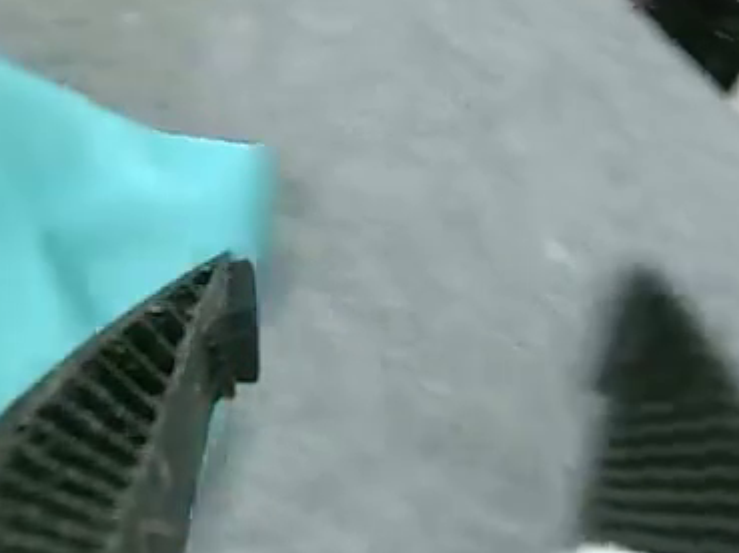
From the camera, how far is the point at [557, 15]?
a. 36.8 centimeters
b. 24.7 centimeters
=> a
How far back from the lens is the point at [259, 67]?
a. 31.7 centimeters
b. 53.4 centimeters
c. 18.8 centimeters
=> a
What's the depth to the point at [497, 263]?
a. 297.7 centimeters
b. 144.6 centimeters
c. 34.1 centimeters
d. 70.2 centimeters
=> c
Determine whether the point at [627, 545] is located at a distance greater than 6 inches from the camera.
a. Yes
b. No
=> b
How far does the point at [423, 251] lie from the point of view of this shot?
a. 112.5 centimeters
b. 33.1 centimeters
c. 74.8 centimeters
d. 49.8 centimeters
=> b
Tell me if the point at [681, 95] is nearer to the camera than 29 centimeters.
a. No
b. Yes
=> a
